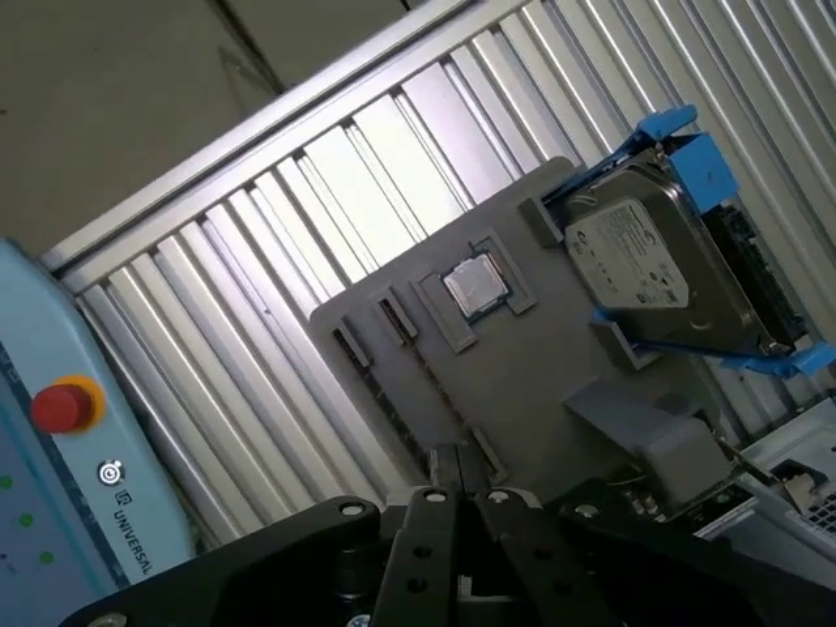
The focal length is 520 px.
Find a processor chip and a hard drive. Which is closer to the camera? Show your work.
Processor chip: at (474, 284), depth ~ 33.6 cm
Hard drive: at (681, 281), depth ~ 23.3 cm
Comparison: 23.3 < 33.6
Answer: hard drive
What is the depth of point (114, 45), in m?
1.01
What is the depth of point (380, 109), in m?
0.35
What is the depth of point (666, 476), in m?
0.22
